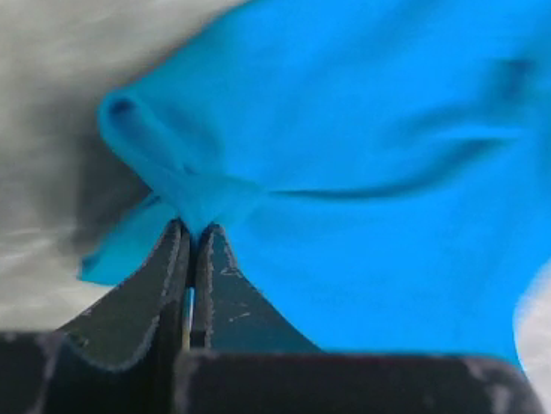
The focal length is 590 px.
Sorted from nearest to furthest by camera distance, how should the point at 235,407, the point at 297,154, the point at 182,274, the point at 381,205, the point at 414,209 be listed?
the point at 235,407, the point at 182,274, the point at 297,154, the point at 381,205, the point at 414,209

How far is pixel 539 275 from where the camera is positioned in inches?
22.51

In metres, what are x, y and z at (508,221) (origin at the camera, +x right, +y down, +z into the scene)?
(0.194, 0.012, 0.508)

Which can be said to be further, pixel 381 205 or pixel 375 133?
pixel 381 205

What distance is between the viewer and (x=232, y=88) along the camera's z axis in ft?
0.91

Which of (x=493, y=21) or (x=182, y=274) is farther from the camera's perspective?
(x=493, y=21)

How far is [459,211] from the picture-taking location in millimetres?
455

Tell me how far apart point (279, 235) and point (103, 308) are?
10.12 inches

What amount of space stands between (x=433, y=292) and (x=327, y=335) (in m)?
0.12

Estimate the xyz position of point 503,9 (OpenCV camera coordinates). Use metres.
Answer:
(0.147, -0.128, 0.381)

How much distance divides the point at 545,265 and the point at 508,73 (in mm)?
229

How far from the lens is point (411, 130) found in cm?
37.3

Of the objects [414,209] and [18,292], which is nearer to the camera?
[18,292]

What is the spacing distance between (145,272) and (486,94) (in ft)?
1.18

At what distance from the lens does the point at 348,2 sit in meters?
0.30

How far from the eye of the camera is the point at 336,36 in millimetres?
306

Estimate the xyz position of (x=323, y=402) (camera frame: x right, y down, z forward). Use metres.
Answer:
(0.003, 0.011, 0.033)

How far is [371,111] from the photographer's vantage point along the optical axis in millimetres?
342

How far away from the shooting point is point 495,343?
579mm

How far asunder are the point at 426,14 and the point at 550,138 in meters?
0.20

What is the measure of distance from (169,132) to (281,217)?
102 mm

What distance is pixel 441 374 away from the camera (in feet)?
0.11

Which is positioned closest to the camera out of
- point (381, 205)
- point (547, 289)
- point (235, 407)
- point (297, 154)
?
point (235, 407)
